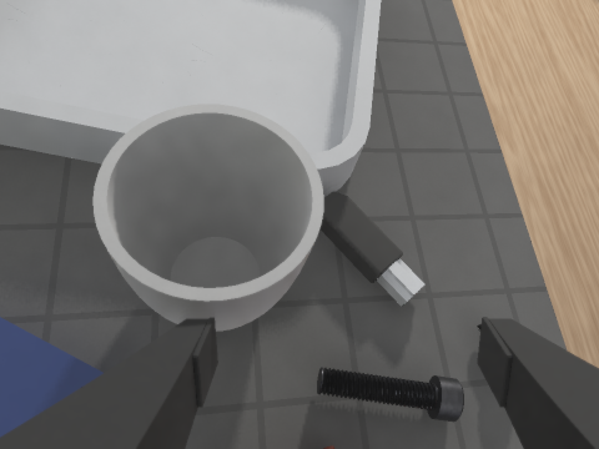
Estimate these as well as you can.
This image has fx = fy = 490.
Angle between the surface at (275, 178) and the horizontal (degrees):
86
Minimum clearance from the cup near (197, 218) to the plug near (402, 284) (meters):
0.024
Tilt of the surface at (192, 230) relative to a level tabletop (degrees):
70
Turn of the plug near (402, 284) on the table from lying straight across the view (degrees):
48
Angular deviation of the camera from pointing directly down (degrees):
28
